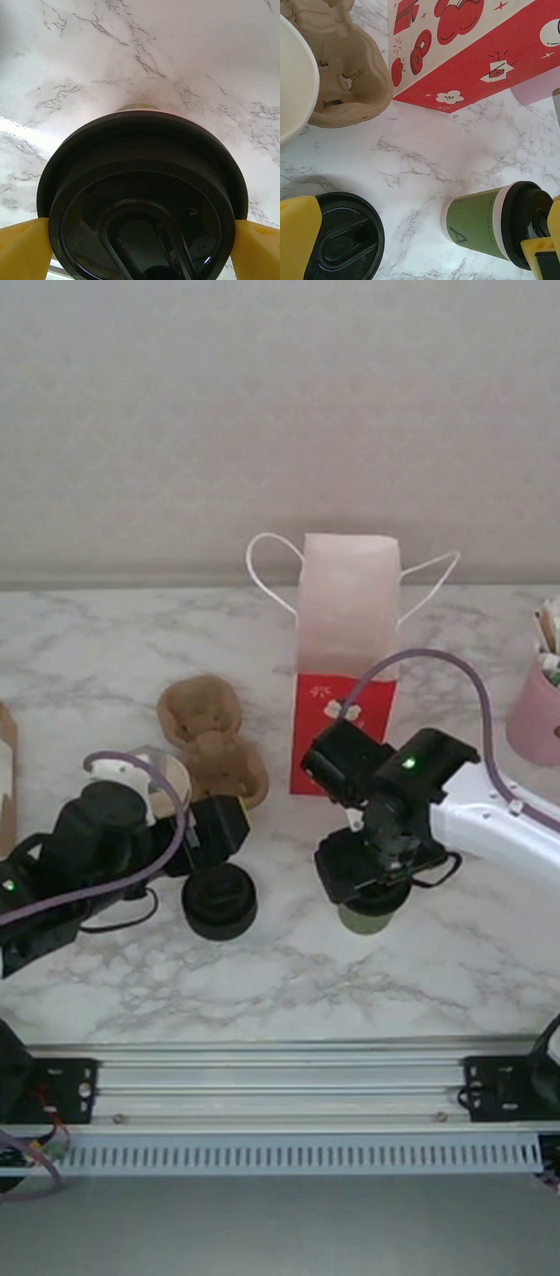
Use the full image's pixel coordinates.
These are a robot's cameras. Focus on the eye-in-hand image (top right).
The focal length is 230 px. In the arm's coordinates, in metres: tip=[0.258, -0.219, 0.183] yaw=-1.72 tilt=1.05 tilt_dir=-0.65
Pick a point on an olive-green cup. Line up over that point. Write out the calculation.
Olive-green cup: pixel (477, 224)
Going straight down, the gripper lands at: (338, 213)
Offset right in the picture: about 0.141 m
Offset up in the picture: about -0.007 m
Picture right, in the arm's axes = (cos(yaw), sin(yaw)) = (cos(-1.72), sin(-1.72)) = (-0.149, -0.989)
Picture up, in the arm's axes = (-sin(yaw), cos(yaw)) = (0.989, -0.149)
Move = offset right * picture right + offset up * picture up = 0.141 * (-0.149, -0.989) + (-0.007) * (0.989, -0.149) = (-0.028, -0.138) m
New position = tip + move = (0.258, -0.219) + (-0.028, -0.138) = (0.230, -0.357) m
Length of the move = sqrt((-0.028)^2 + (-0.138)^2) = 0.141 m
Lined up already (within 0.02 m)? 0.141 >= 0.02, so no
